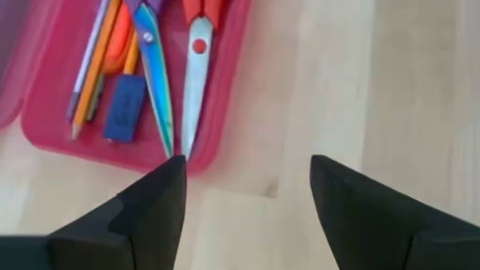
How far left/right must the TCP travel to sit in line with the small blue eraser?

About 0.081 m left.

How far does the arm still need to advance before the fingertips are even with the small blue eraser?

0.120 m more.

